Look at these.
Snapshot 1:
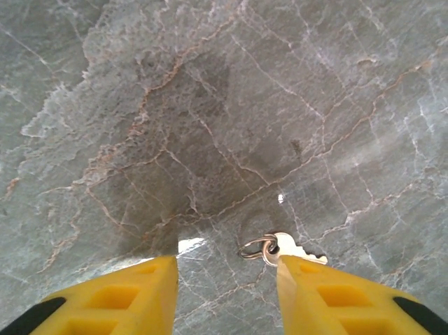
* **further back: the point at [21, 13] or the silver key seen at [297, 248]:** the silver key seen at [297, 248]
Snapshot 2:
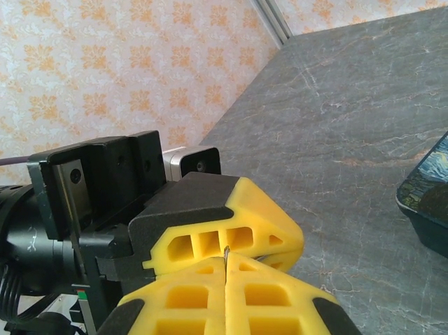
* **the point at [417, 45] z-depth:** 41.0 centimeters
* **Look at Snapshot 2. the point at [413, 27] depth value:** 43.8 centimeters
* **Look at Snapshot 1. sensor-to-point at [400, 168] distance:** 10.8 centimeters
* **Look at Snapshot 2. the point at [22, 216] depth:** 12.6 centimeters
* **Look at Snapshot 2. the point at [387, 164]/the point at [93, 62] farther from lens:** the point at [93, 62]
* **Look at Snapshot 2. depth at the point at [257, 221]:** 10.5 centimeters
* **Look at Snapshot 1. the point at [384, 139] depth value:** 10.3 centimeters
